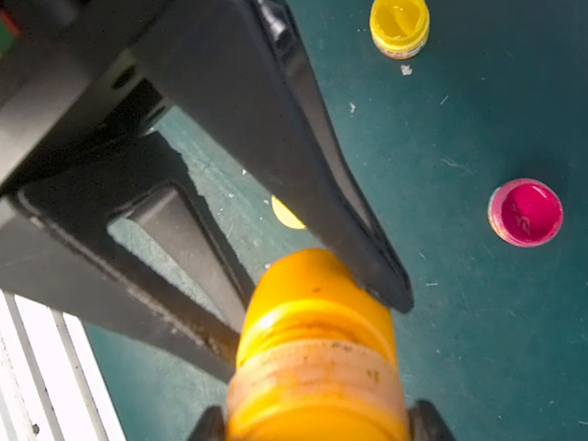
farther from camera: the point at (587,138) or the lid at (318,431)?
The point at (587,138).
